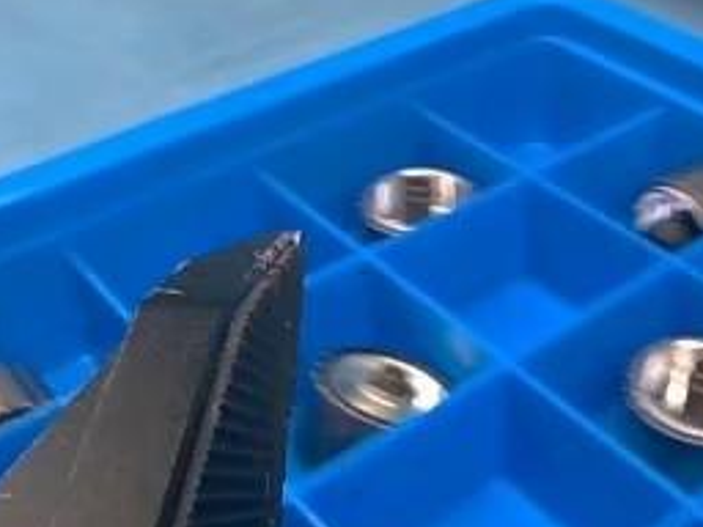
camera to the spot at [586, 237] distance pls about 28 cm
What's nearer the camera in this picture, the roller located at [698, 388] or the spot at [146, 374]? the spot at [146, 374]
Compute the depth of the spot at [572, 6] in camera coordinates. about 33 cm
Camera distance of the spot at [498, 163]? about 30 cm
60 cm — is the spot at [405, 124] closer than that to the camera? (yes/no) yes
